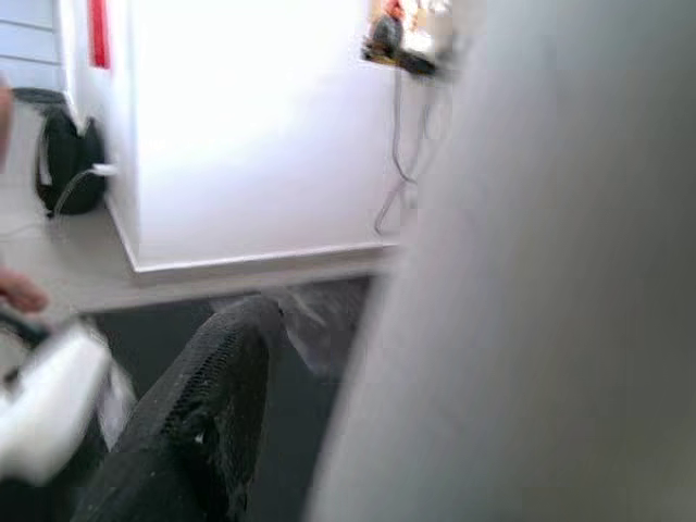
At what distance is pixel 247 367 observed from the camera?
7.7cm

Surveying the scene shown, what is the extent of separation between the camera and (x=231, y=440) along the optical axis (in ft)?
0.222

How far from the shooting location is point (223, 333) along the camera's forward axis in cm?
7.9

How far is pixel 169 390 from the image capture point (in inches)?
2.67

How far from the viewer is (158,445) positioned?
6.1 centimetres

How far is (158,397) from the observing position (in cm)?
6.8

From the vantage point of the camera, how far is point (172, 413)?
0.063 metres

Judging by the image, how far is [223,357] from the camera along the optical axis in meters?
0.073

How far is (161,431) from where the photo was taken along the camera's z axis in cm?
6.2
